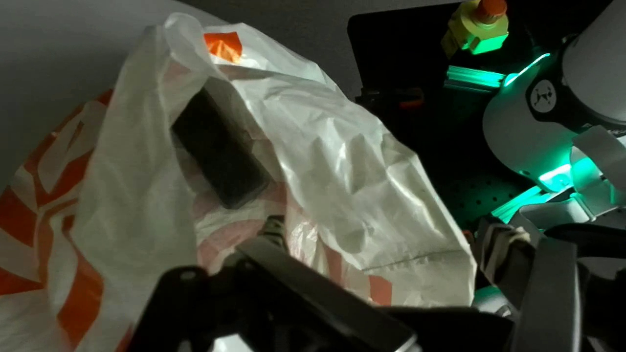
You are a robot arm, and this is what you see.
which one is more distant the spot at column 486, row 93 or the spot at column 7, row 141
The spot at column 486, row 93.
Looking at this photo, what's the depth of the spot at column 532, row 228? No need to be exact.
36 cm.
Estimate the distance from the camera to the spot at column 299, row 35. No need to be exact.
150 cm.
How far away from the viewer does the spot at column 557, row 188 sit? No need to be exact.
49 cm.
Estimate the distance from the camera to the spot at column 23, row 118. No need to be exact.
40 cm.
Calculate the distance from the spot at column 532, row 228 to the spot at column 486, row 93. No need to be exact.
27 cm.
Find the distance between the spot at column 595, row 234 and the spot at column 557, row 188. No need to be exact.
18 cm.
